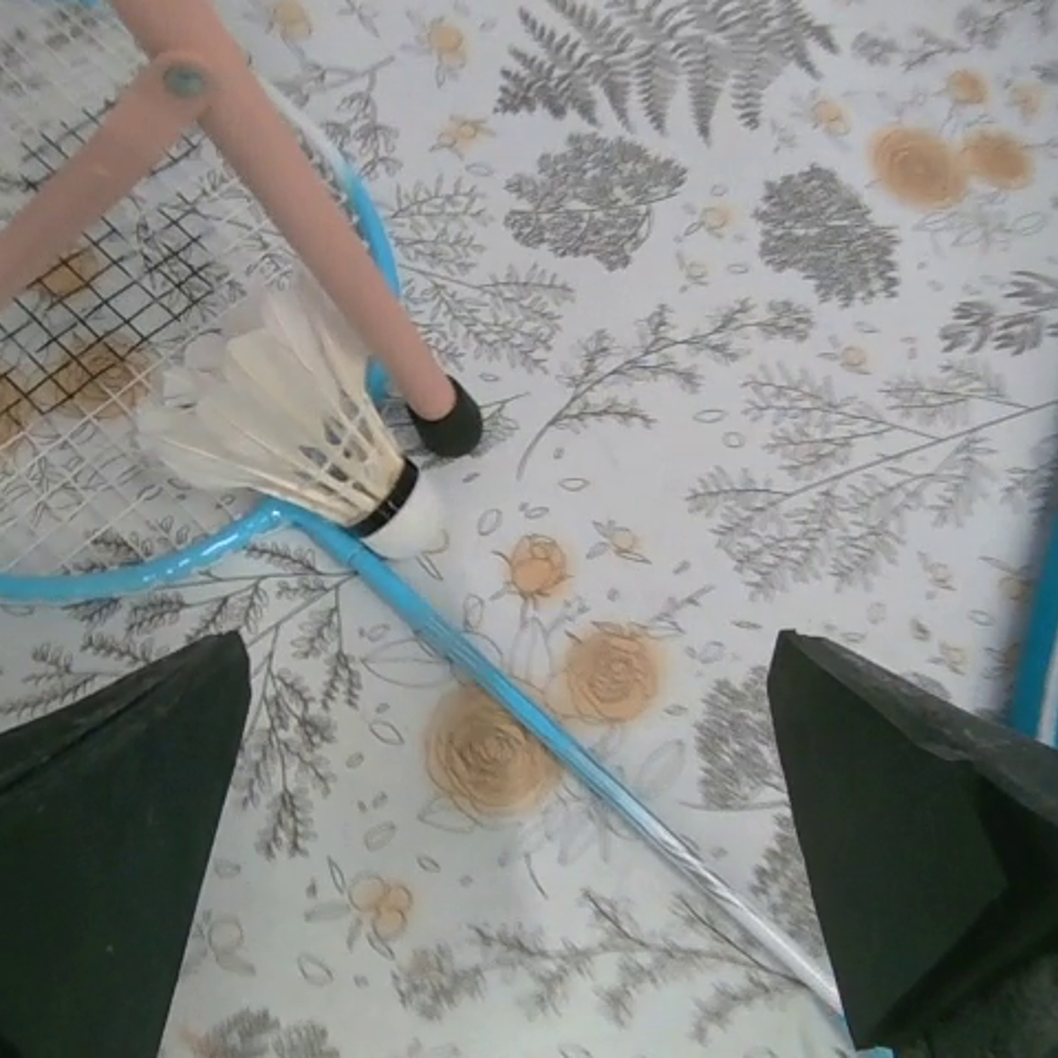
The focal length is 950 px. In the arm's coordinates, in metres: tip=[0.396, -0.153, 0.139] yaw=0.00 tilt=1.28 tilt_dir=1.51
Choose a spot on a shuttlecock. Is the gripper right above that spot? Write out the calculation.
Shuttlecock: at (261, 419)
Spot straight below the gripper: (419, 777)
Offset right in the picture ≈ -0.047 m
Offset up in the picture ≈ 0.074 m
Picture right, in the arm's axes = (cos(yaw), sin(yaw)) = (cos(0.00), sin(0.00)) = (1.000, 0.000)
Picture up, in the arm's axes = (-sin(yaw), cos(yaw)) = (0.000, 1.000)
Move = offset right × picture right + offset up × picture up = -0.047 × (1.000, 0.000) + 0.074 × (0.000, 1.000) = (-0.047, 0.074) m
Goal = tip + move = (0.396, -0.153) + (-0.047, 0.074) = (0.349, -0.079) m
Length of the move = √((-0.047)² + 0.074²) = 0.088 m
Lined up (within 0.02 m)? 0.088 ≥ 0.02, so no
